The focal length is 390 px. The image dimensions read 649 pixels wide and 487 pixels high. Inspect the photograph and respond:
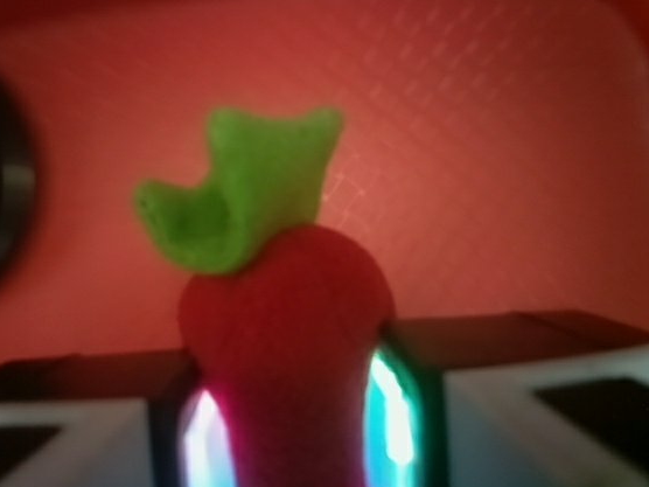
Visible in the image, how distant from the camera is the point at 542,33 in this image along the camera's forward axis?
4.99 inches

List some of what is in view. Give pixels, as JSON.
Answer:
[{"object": "small red fuzzy strawberry toy", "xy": [292, 350]}, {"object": "green stem", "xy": [243, 193]}]

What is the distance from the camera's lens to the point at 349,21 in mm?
118

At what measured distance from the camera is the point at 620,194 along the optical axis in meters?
0.133

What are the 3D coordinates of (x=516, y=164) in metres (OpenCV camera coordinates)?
(0.063, -0.026, 0.128)

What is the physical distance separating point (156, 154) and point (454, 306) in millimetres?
105

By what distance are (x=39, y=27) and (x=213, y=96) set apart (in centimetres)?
5.9

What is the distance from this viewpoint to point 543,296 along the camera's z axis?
0.428 ft

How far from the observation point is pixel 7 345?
0.354 feet

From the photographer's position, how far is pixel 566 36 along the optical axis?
0.127 m

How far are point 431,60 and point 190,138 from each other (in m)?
0.080

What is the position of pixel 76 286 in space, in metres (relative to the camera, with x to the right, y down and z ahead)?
(-0.076, 0.013, 0.111)

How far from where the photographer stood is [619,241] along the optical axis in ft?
0.441

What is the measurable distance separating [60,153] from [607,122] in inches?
7.11

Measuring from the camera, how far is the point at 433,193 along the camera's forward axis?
4.86 inches
